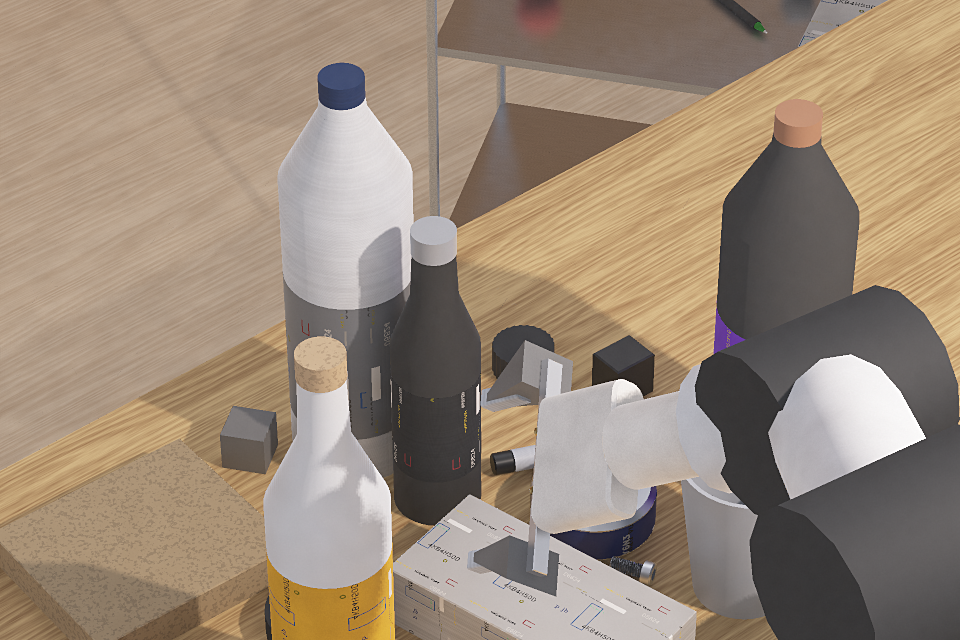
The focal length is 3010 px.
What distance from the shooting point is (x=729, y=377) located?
1494mm

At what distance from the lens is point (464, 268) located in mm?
2261

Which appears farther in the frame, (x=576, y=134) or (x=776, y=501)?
(x=576, y=134)

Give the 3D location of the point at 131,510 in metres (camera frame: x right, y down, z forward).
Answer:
(-0.233, 0.128, 2.019)

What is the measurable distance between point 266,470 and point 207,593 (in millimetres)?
148

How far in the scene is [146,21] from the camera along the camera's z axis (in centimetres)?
412.7

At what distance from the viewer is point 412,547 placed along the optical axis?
1.959 meters

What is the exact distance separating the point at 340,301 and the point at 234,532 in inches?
6.74

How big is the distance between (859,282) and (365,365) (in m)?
0.433

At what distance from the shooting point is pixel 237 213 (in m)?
3.795

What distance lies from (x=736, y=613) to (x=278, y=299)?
5.754 feet

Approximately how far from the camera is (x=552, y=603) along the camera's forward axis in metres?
1.919

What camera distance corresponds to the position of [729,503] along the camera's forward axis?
189.8 cm

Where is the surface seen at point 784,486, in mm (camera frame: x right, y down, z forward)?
(150, 82, 1484)

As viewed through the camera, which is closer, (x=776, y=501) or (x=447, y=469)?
(x=776, y=501)

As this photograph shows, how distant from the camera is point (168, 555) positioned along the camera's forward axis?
6.513ft

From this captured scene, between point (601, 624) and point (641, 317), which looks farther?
point (641, 317)
